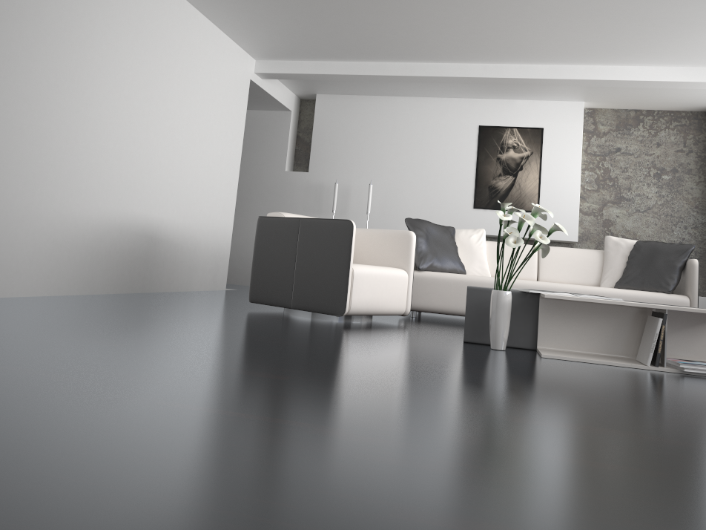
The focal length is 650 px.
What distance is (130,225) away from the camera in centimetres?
503

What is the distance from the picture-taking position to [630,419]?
198 centimetres

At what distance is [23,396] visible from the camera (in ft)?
5.15

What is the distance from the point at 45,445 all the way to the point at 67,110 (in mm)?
3460

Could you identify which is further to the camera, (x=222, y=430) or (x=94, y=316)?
(x=94, y=316)

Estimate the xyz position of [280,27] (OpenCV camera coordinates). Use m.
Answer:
(-0.67, -2.20, 5.84)

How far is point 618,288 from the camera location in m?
5.39

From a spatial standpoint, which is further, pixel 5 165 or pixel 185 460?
pixel 5 165

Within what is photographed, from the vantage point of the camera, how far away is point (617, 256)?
18.2ft

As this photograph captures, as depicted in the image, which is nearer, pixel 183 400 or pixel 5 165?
pixel 183 400

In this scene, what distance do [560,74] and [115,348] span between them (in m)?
5.23

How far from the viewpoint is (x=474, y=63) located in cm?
639

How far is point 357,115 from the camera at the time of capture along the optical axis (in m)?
8.03

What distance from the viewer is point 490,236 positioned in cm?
784

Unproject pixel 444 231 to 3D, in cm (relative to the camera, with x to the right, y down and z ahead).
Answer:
(80, -29, 568)

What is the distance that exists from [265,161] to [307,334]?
522 cm

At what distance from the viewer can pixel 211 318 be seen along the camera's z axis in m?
3.77

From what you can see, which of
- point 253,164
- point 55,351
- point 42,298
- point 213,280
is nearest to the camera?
point 55,351

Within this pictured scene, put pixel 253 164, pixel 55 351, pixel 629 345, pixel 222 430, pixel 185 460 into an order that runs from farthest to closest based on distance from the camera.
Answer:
pixel 253 164, pixel 629 345, pixel 55 351, pixel 222 430, pixel 185 460

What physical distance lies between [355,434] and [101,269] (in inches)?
147

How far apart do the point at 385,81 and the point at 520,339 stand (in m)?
3.95

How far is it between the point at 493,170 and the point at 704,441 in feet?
20.0

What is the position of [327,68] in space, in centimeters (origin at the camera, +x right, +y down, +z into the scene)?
(-27, -208, 675)
